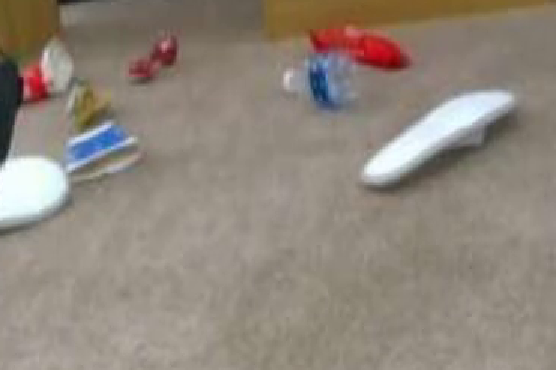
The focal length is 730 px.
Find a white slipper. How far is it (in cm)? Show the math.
Pixel: (459, 124)
Opposite edges: (362, 170), (514, 98)
Span in the image = √((514 - 362)² + (170 - 98)²) = 168 px
Physical span ≈ 21.9 cm
Depth = focal length · physical span / span in the image = 730 · 21.9 / 168 = 95.2 cm
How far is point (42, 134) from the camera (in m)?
1.272
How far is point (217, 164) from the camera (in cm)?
102.6
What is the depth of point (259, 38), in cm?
152.8
